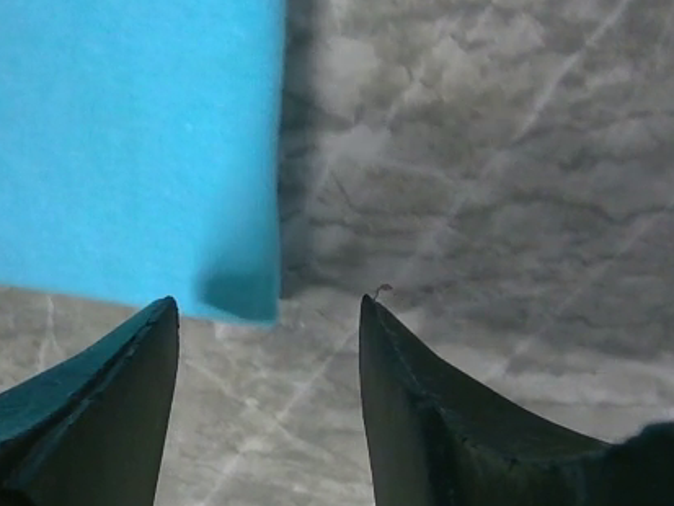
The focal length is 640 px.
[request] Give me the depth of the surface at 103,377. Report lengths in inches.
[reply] About 3.8 inches
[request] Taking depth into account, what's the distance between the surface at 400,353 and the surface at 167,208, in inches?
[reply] About 2.6 inches
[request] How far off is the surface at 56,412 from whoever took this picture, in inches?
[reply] About 3.2 inches
